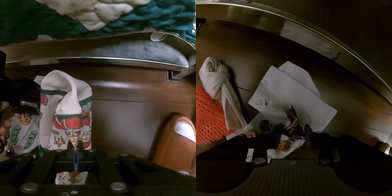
[request] Quick one: the green-and-white quilt at (78, 3) nearer the lens than the orange slipper at (175, 141)? Format: JSON
[reply] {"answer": true}
[request] If you measured straight from the white cartoon-printed bag at (66, 113) to the spot at pixel (89, 45) with a ruler, what would you get in metres? Round it. Format: JSON
[reply] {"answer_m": 0.19}
[request] The spot at pixel (114, 22) and the spot at pixel (103, 83): which one is nearer to the camera? Format: JSON
[reply] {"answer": "spot at pixel (114, 22)"}
[request] From the camera, how far is the white cartoon-printed bag at (66, 113) in metres? Round it. Format: JSON
[reply] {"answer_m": 0.12}
[request] Depth check: is the spot at pixel (170, 14) in front of the spot at pixel (141, 144) from the camera's point of view? Format: JSON
[reply] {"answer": true}
[request] I'd like the distance from the camera to the spot at pixel (129, 125). (in metres) Round it. Format: JSON
[reply] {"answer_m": 0.36}
[request] From where this photo was taken, how far away is the spot at pixel (89, 45) in metres? Round it. Format: JSON
[reply] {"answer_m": 0.28}
